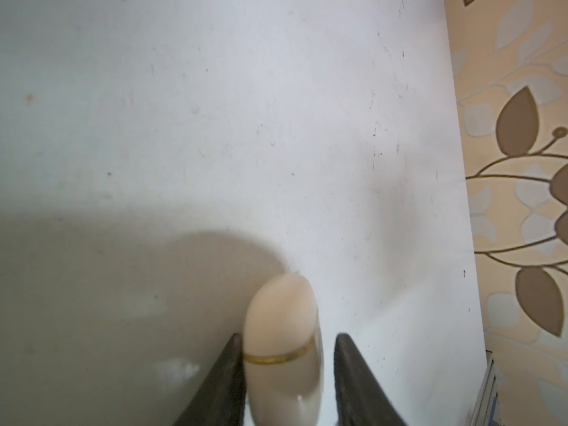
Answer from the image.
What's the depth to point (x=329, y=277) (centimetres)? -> 13.9
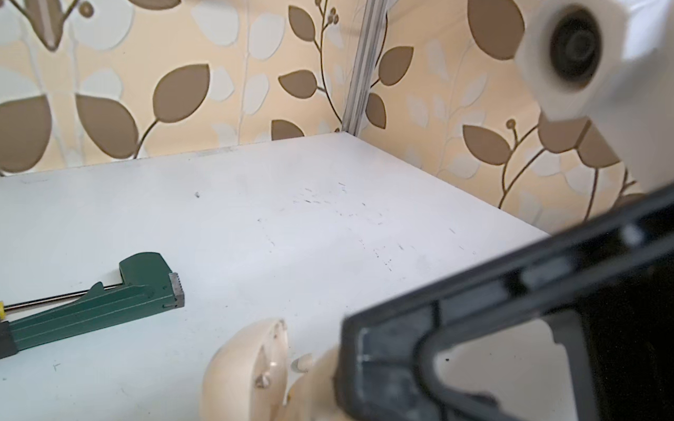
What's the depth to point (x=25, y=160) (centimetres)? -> 45.5
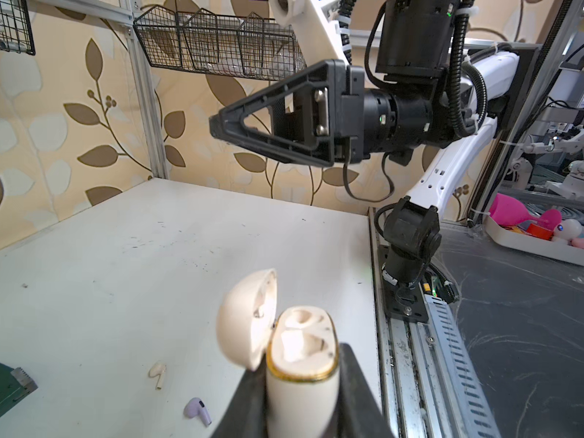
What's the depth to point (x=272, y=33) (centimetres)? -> 52.4
